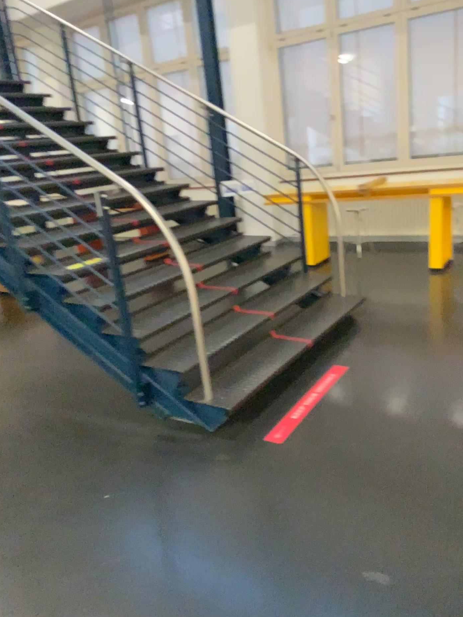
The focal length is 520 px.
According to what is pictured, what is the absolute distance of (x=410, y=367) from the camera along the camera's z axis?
3.39 m

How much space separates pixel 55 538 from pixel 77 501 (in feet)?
0.78

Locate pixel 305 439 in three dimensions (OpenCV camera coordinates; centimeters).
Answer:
(39, 68, 273)

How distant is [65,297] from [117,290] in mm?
559

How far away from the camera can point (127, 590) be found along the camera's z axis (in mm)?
1909

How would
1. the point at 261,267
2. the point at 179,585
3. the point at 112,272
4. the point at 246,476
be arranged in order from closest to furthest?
1. the point at 179,585
2. the point at 246,476
3. the point at 112,272
4. the point at 261,267

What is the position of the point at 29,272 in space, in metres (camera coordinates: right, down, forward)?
(-1.34, -0.24, 3.47)

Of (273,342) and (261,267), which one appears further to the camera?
(261,267)

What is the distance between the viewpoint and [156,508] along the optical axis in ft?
7.68

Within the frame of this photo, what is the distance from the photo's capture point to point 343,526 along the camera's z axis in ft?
6.92

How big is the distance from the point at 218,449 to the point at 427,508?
3.45 feet

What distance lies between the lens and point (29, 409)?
3470 mm

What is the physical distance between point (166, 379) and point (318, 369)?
1.08 m

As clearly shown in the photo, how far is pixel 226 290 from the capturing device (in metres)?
3.96

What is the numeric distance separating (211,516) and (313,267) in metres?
2.97

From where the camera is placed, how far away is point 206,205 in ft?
15.8

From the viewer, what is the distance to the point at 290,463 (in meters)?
2.54

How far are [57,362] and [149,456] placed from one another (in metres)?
1.84

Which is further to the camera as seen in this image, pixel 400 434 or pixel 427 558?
pixel 400 434

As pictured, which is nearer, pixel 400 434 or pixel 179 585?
pixel 179 585

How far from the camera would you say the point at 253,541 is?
2088 millimetres

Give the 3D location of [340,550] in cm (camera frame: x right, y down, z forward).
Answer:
(41, 92, 199)

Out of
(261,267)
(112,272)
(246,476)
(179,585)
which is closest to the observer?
(179,585)
